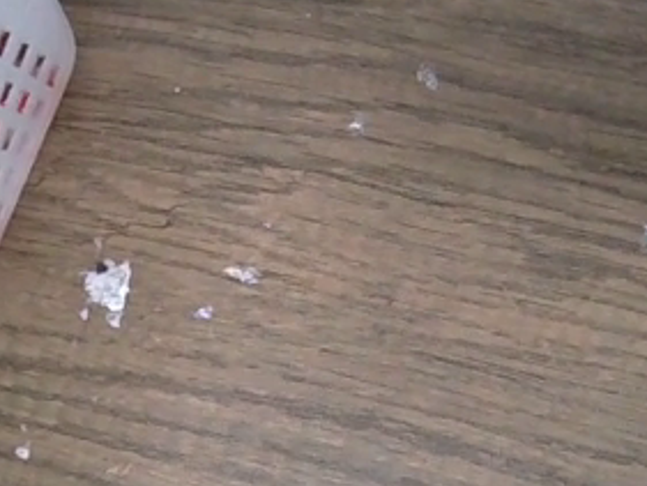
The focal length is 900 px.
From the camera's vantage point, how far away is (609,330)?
23.8 cm

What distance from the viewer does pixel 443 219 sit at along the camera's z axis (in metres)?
0.251

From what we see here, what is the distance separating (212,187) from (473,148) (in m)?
0.076

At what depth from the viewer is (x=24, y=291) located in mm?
278

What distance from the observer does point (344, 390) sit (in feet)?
0.827

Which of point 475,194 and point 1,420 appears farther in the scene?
point 1,420

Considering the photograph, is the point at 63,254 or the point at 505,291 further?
the point at 63,254

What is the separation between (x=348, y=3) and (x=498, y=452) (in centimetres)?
13.3

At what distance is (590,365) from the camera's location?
23.8cm

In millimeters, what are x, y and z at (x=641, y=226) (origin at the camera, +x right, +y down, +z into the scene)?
(83, -4, 240)

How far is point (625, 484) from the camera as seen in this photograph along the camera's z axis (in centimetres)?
23.3

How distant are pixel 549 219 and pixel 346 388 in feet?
0.235

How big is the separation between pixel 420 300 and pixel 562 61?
0.074 meters

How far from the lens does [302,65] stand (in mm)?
266

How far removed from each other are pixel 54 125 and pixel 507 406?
0.529 feet

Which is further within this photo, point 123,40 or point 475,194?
point 123,40

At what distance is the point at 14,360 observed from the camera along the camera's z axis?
0.276 m

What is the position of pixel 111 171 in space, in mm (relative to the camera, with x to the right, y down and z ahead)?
(-65, -21, 276)

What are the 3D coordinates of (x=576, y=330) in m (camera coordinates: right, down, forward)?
(0.067, 0.024, 0.240)

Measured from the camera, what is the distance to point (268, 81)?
0.878 feet

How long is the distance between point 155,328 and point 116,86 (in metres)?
0.075
